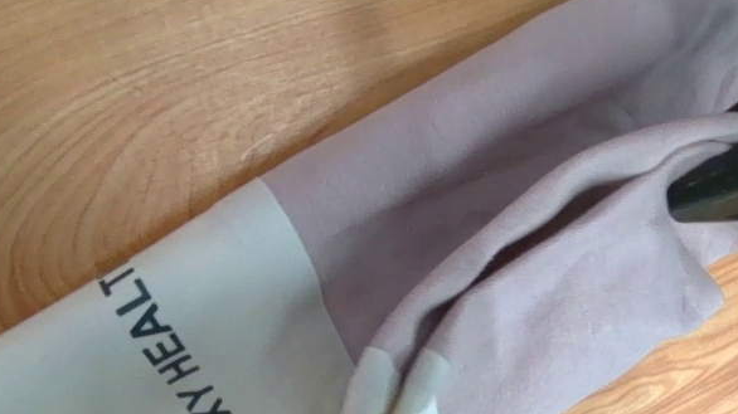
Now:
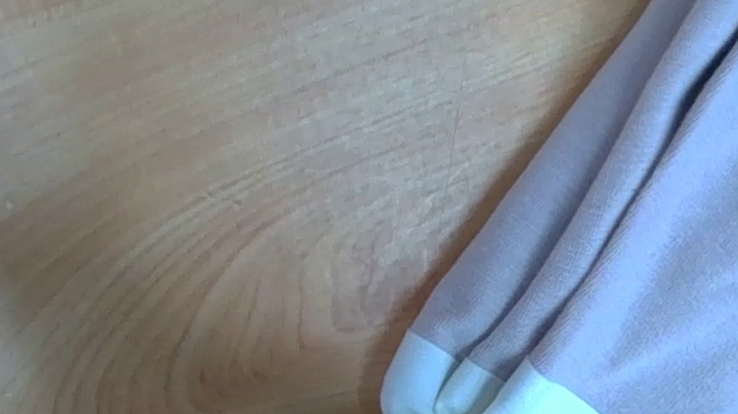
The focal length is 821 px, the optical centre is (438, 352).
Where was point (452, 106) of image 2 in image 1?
[318, 22]
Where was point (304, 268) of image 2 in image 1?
[194, 151]
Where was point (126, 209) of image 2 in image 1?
[41, 85]
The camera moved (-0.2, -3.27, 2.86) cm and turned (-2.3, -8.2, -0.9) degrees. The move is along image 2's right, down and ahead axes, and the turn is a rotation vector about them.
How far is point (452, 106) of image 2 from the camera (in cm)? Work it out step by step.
Match in image 1: (318, 22)
Lens distortion: small
With the camera's turn undone = (318, 22) rotated by (2.3, 8.2, 0.9) degrees = (441, -14)
Shift in y = -14 - 106 = -120 px
Pixels from centre = -14 - 352 = -366 px
Depth = (focal length * move down - pixels from centre * move ahead) / shift = (821 * (-3.27) - (-366) * 2.86) / (-120) = (-2684.67 - (-1046.76)) / (-120) = -1637.91 / (-120) = 13.6 cm
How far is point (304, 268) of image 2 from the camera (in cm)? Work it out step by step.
Match in image 1: (194, 151)
Lens distortion: small
With the camera's turn undone = (194, 151) rotated by (2.3, 8.2, 0.9) degrees = (319, 120)
Shift in y = 120 - 268 = -148 px
Pixels from centre = 120 - 352 = -232 px
Depth = (focal length * move down - pixels from centre * move ahead) / shift = (821 * (-3.27) - (-232) * 2.86) / (-148) = (-2684.67 - (-663.52)) / (-148) = -2021.15 / (-148) = 13.7 cm
